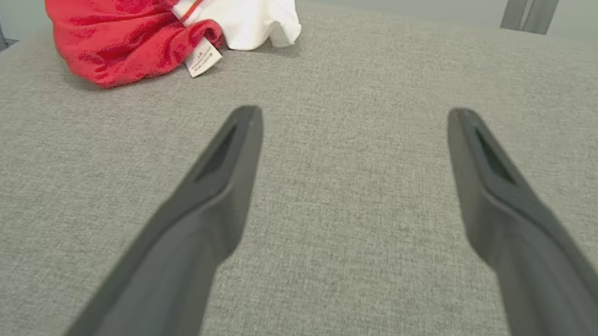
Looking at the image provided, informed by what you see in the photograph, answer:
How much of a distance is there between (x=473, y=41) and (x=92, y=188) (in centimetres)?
33.4

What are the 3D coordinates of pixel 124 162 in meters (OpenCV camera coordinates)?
(-0.098, -0.004, 0.272)

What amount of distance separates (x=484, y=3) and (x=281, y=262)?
0.655 m

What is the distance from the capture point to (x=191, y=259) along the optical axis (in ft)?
0.248

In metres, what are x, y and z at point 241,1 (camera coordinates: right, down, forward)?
(-0.050, -0.145, 0.391)

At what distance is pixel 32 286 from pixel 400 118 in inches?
8.53

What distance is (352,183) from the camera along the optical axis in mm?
259

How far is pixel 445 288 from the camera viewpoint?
216 millimetres

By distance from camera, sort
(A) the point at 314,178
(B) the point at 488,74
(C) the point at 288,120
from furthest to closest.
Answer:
(B) the point at 488,74, (C) the point at 288,120, (A) the point at 314,178

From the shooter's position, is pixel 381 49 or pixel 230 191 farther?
pixel 381 49

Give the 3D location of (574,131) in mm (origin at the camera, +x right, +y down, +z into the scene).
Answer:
(186, -24, 297)

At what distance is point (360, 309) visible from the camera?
0.692 ft

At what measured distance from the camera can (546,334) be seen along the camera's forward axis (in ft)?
0.214

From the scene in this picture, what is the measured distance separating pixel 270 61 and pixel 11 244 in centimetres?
20.2

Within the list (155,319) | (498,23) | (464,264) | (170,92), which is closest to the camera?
(155,319)

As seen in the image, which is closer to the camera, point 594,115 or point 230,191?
point 230,191

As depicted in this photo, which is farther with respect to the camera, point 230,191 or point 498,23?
point 498,23

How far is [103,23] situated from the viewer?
329 millimetres

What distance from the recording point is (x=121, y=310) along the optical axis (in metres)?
0.066

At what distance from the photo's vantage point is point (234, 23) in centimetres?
36.7

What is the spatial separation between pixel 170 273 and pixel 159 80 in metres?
0.282

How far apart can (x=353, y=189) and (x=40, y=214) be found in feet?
0.523

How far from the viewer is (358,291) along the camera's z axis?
0.216m
